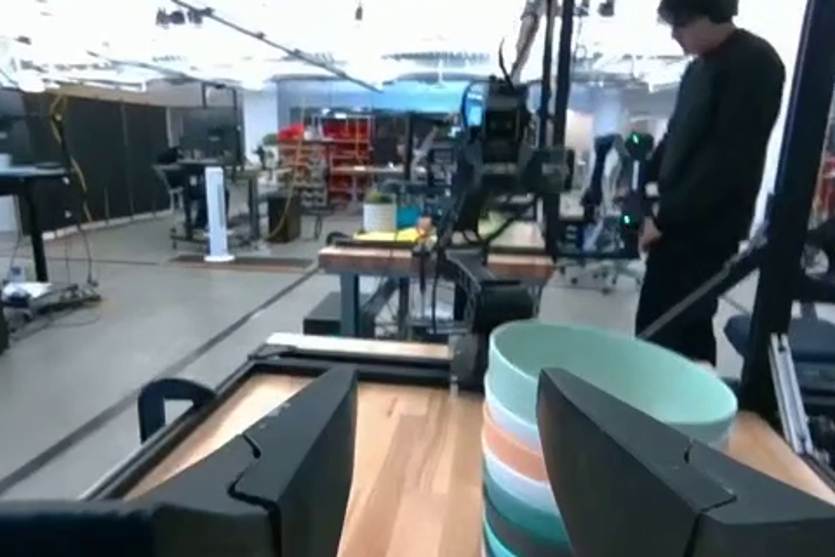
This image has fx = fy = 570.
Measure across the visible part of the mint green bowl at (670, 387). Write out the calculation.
Physical size ≈ 14.8 cm
Edge pixels: (489, 366), (734, 398)
Apparent size = √((734 − 489)² + (398 − 366)²) = 247 px
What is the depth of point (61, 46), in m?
5.24
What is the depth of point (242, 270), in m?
5.34
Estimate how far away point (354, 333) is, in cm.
226.8
